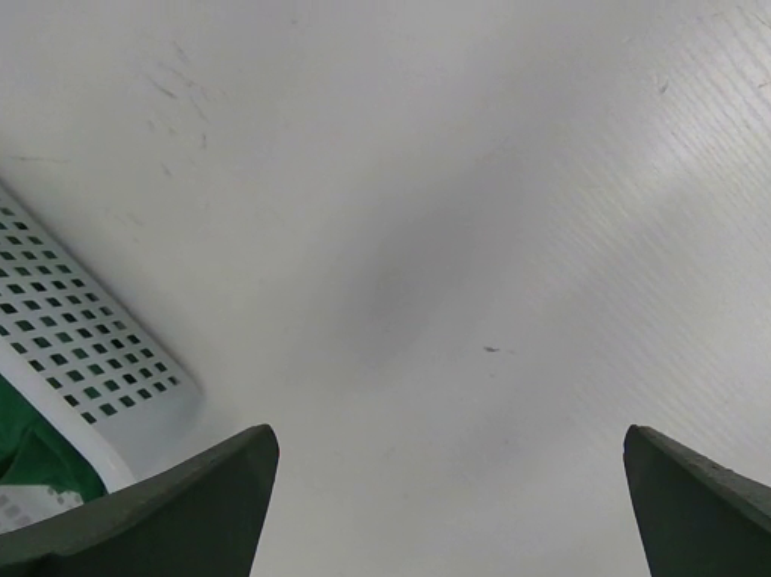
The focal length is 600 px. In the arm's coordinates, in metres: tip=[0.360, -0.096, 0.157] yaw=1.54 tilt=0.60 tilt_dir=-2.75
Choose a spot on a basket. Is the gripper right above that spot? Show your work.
Basket: at (43, 320)
Spot straight below the gripper: (533, 310)
Gap right in the picture ≈ -0.220 m
Gap up in the picture ≈ -0.004 m
Picture right, in the arm's axes = (cos(yaw), sin(yaw)) = (cos(1.54), sin(1.54)) = (0.031, 1.000)
Picture up, in the arm's axes = (-sin(yaw), cos(yaw)) = (-1.000, 0.031)
Move = gap right * picture right + gap up * picture up = -0.220 * (0.031, 1.000) + (-0.004) * (-1.000, 0.031) = (-0.003, -0.220) m
Goal = tip + move = (0.360, -0.096) + (-0.003, -0.220) = (0.357, -0.316) m
Distance to move = sqrt((-0.003)^2 + (-0.220)^2) = 0.220 m
Lined up (within 0.02 m)? 0.220 >= 0.02, so no
